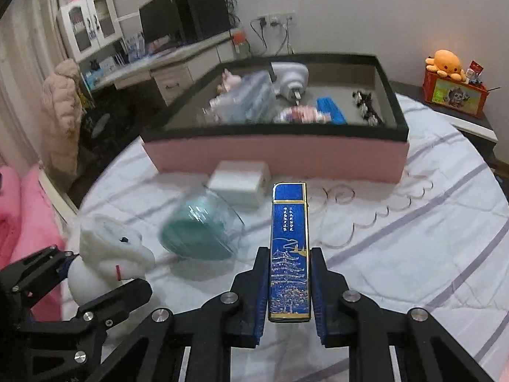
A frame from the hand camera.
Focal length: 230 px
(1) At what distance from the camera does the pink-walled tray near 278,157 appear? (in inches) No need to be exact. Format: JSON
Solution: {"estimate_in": 8}
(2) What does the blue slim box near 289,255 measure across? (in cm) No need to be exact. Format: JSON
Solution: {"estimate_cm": 2}
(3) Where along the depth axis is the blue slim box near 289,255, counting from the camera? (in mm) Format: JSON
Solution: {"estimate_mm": 106}
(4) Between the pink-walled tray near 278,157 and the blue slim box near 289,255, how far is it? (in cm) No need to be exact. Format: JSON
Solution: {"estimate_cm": 12}
